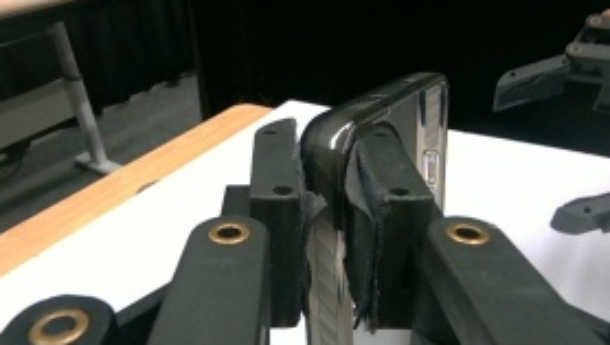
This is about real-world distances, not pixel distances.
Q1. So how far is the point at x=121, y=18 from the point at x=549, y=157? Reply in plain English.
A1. Approximately 2.23 m.

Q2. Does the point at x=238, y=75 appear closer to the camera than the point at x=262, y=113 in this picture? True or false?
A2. False.

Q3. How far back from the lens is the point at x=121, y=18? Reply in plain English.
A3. Around 2.28 m.

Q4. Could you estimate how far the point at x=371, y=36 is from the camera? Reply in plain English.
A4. Depth: 1.37 m.

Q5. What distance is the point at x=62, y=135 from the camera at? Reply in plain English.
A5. Roughly 2.21 m from the viewpoint.

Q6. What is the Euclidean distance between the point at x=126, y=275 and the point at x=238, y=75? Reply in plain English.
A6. I get 1.31 m.

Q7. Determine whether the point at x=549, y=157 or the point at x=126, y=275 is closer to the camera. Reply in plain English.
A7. It looks like the point at x=126, y=275 is nearer.

